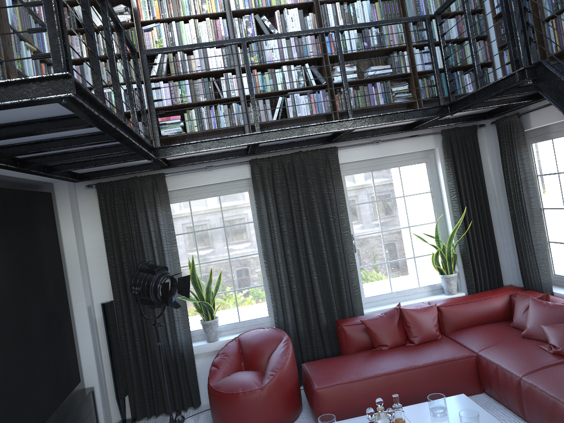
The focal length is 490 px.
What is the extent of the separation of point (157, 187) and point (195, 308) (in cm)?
130

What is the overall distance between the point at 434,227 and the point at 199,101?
114 inches

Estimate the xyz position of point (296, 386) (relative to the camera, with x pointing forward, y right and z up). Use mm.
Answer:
(4302, 124, -1714)

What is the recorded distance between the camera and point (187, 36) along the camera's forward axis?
483 centimetres

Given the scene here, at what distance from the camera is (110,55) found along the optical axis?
3005 mm

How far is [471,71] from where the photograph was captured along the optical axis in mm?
5412

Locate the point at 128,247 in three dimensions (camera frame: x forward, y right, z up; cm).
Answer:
(486, -153, -55)

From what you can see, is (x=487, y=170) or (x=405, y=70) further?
(x=487, y=170)

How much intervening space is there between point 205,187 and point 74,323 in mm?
1807

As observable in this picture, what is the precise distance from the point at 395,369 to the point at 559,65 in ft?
8.71

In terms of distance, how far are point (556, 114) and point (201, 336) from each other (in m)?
4.05

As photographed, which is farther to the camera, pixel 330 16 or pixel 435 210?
pixel 435 210

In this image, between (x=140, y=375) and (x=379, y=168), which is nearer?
(x=140, y=375)

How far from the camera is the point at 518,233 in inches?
199

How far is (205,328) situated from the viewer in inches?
194

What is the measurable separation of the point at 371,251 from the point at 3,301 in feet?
11.6

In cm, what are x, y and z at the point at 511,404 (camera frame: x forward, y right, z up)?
(372, 175, -162)

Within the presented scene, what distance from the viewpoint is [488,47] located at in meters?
5.18

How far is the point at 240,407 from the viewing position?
4.05m

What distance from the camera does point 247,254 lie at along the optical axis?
521 centimetres

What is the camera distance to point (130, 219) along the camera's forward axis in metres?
4.86
